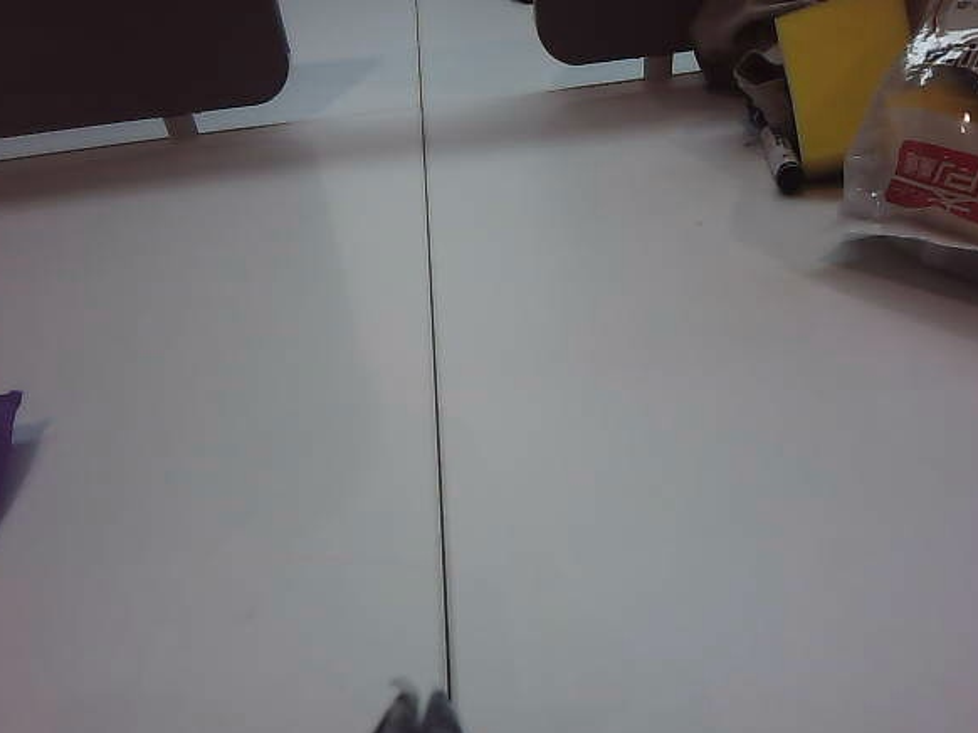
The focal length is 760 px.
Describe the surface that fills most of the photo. It is a plain, pale tabletop with a thin dark seam running down it.
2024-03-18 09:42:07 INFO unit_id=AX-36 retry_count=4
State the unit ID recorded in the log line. AX-36
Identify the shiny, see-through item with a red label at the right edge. It is a clear plastic package with white characters on its red label.
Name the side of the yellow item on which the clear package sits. The clear package is next to the yellow item, on its right.
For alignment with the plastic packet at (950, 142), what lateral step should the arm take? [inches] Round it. 8 inches to the right
